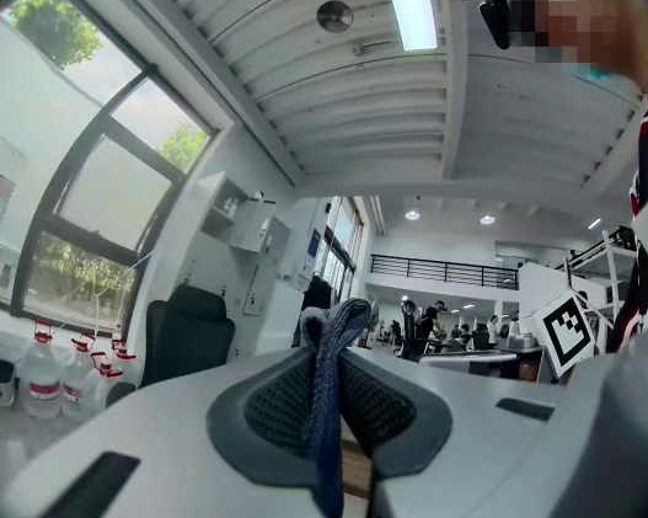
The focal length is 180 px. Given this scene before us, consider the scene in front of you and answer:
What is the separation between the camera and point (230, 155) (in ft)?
5.31

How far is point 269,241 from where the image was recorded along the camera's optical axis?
1.69 meters

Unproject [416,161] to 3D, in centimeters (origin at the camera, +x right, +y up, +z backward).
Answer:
(110.4, 115.9, -195.5)

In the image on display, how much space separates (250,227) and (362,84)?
5.126 feet

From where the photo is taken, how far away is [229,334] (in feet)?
3.60

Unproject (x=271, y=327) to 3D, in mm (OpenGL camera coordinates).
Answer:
(-526, -690, -1770)

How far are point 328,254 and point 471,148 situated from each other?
3683mm

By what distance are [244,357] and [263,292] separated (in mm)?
623

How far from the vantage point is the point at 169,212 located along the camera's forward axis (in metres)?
1.39

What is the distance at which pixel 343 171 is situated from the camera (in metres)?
2.37

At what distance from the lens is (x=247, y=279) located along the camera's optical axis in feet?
4.86

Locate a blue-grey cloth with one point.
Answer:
[328, 412]

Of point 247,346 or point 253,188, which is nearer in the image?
point 247,346

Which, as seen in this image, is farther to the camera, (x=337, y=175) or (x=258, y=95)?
(x=337, y=175)

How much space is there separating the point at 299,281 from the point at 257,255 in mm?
1579

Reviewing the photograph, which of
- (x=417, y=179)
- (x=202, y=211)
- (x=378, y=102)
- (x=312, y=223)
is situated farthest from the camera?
(x=312, y=223)

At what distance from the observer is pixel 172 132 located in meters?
1.27

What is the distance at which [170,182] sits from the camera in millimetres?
1393
